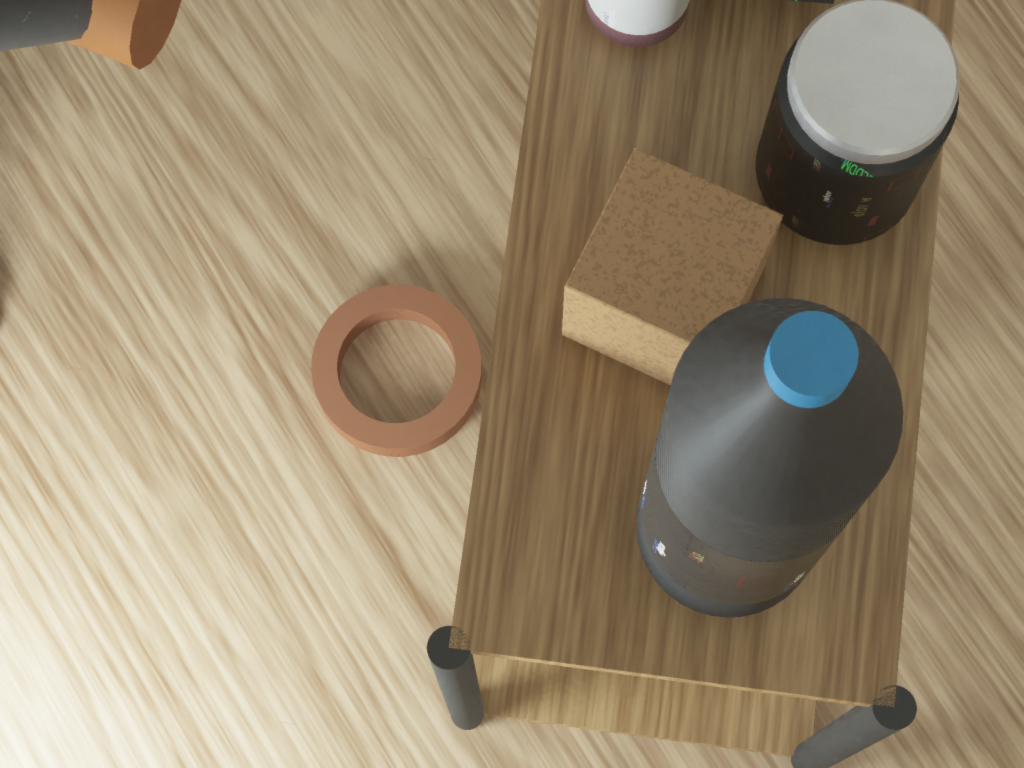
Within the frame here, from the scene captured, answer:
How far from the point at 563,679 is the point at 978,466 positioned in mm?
301

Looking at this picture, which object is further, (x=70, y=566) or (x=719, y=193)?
(x=70, y=566)

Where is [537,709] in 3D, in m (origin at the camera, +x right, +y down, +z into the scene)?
(0.016, 0.201, 1.265)

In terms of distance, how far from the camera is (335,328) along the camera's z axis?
1316 millimetres

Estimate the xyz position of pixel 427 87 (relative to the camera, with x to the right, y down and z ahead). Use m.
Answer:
(-0.057, -0.201, 1.384)

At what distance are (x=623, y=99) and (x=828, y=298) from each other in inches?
5.78

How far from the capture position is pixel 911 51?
0.921m

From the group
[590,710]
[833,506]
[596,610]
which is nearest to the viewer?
[833,506]

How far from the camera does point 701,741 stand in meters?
1.259

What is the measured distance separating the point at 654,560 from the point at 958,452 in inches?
16.91

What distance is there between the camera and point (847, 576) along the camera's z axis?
984mm

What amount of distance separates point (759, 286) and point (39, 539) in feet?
1.749

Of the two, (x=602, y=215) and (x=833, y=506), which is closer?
(x=833, y=506)

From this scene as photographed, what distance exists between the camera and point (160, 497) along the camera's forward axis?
1.313 m

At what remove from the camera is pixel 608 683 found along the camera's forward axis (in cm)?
126.8

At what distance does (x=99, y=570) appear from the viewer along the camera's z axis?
1301 millimetres

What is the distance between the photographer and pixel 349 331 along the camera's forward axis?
1315 mm
